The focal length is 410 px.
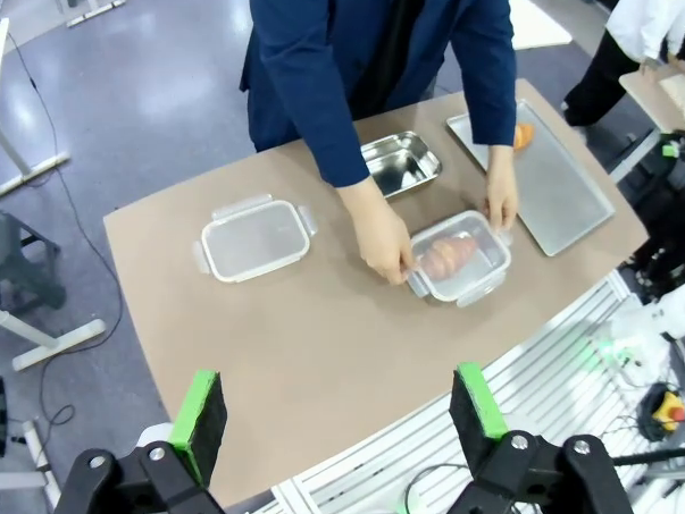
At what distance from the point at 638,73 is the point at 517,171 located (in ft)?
4.689

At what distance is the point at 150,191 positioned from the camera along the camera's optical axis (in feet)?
5.856

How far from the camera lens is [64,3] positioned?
223.7cm

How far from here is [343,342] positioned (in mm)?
699

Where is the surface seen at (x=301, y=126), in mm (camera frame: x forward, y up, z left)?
(637, 210, 65)

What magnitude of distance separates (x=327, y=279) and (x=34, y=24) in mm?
3334

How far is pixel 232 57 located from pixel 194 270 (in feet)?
6.536

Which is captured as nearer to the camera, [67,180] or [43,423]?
[43,423]

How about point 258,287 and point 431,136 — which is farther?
point 431,136

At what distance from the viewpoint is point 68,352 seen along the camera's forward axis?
1433 mm

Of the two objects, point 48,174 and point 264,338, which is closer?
point 264,338

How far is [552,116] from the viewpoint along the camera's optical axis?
1041mm

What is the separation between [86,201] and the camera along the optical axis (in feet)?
5.663

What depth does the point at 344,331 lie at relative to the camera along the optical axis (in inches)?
27.84

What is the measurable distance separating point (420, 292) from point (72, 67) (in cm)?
271.8

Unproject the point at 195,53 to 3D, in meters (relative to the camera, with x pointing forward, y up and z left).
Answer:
(2.228, 1.260, 0.901)

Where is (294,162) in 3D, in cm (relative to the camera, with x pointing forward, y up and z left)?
(84.6, 19.8, 10.0)

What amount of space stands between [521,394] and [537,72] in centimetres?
259.0

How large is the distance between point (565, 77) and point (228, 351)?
308.3cm

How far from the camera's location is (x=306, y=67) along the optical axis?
23.40 inches

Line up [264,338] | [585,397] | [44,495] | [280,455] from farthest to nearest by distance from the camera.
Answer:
[44,495] > [585,397] > [264,338] > [280,455]

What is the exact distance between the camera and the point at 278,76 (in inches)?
24.03

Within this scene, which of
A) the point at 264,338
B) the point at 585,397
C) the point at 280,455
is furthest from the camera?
the point at 585,397
